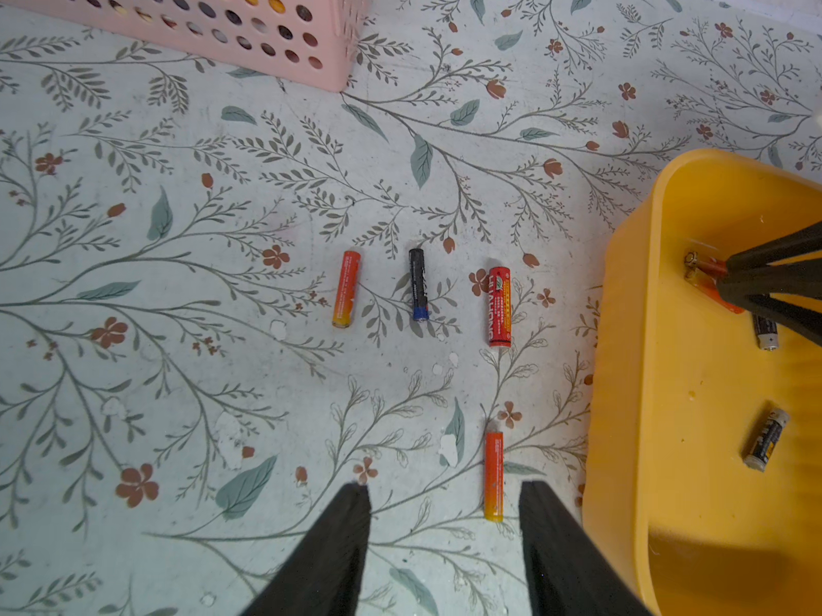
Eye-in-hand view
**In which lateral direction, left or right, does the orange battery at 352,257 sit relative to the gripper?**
Left.

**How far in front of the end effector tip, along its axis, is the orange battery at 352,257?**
About 13.5 centimeters.

